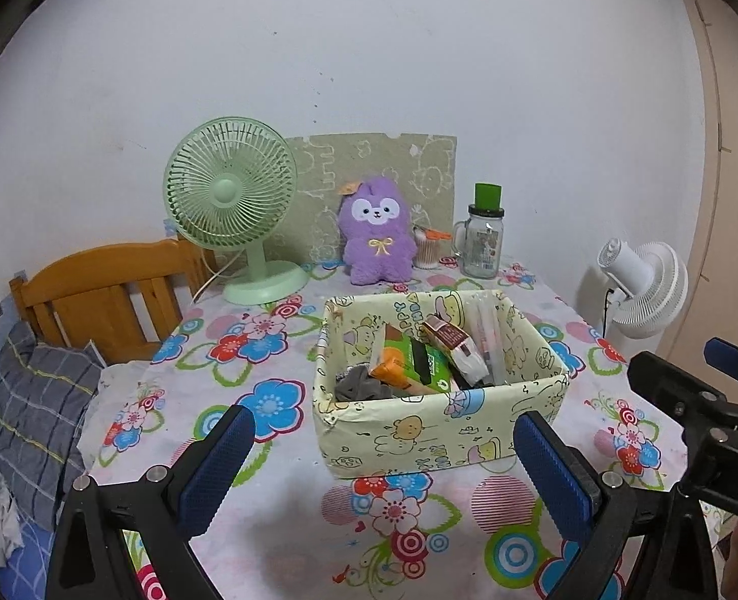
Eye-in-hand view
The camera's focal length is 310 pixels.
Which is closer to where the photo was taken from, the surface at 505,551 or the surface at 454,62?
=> the surface at 505,551
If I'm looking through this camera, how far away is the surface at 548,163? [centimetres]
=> 63 centimetres
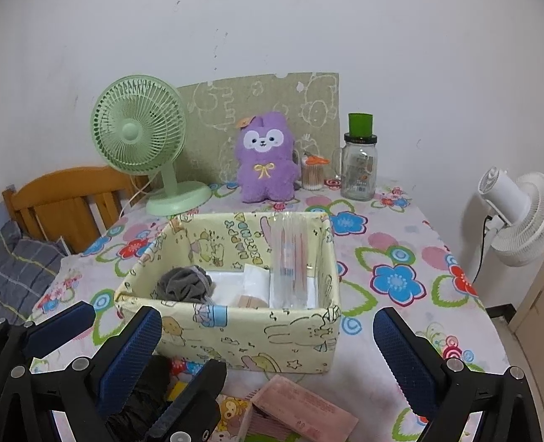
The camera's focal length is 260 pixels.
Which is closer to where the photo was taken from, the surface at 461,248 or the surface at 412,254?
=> the surface at 412,254
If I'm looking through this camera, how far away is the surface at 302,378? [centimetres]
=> 21 centimetres
